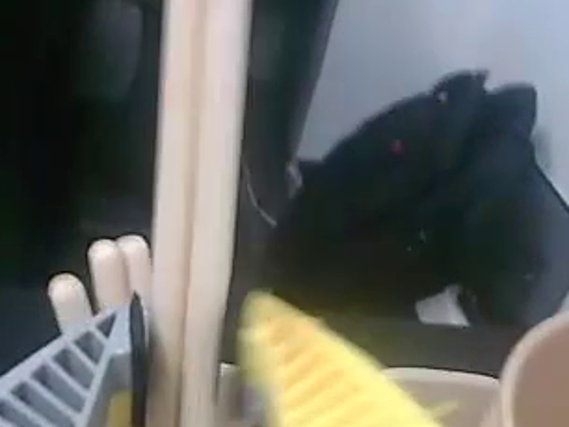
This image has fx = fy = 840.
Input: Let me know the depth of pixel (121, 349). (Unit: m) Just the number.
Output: 0.116
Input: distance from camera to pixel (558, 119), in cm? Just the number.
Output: 104.9
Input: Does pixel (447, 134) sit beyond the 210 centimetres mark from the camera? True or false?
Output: false
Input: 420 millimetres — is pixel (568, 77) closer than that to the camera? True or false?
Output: false
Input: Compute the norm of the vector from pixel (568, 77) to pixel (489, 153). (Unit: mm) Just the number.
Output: 127
